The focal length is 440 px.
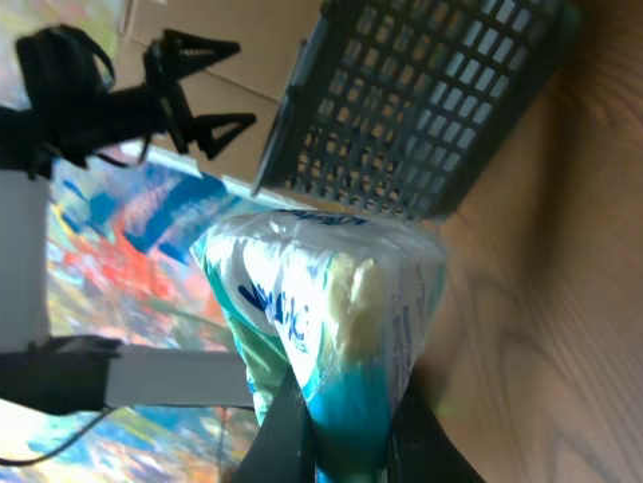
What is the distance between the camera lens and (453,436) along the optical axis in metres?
0.463

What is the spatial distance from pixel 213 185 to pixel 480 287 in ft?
2.275

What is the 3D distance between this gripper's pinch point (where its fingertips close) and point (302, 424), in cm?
2.9

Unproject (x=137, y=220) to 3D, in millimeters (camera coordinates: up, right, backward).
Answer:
(50, -441, -1054)

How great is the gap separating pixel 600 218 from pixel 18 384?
1.842 ft

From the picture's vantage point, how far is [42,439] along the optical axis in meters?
1.491

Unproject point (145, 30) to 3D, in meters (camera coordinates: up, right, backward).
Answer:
(0.398, -0.332, -0.823)

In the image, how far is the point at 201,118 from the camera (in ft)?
1.759

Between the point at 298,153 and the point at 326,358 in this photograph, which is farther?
the point at 298,153

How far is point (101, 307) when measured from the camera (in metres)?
1.187

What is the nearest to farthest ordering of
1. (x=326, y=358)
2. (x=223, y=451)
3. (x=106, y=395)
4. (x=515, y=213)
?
(x=326, y=358)
(x=106, y=395)
(x=515, y=213)
(x=223, y=451)

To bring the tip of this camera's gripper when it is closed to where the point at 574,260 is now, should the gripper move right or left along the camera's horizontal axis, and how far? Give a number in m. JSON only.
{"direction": "right", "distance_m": 0.227}

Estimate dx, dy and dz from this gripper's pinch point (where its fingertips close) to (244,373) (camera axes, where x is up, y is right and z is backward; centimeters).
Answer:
(-11.5, -9.0, -40.2)

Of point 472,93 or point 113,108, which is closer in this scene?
point 113,108

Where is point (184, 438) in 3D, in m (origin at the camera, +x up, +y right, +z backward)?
(-0.676, -0.472, -1.507)

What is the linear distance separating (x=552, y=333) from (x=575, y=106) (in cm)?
24.5

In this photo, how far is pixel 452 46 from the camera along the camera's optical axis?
47.4 centimetres

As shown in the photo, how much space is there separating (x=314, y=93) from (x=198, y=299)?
2.718ft

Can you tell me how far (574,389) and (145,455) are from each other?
62.46 inches

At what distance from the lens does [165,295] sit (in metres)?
1.174

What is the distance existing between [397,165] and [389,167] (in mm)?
11

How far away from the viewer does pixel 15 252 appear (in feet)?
1.442

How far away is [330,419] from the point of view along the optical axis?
0.068 meters

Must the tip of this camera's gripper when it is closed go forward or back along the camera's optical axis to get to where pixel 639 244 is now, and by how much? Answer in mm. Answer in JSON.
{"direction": "forward", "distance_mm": 234}

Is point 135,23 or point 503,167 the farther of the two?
point 135,23

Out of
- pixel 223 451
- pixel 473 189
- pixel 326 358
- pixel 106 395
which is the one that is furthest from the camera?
pixel 223 451

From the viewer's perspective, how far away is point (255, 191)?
576 mm
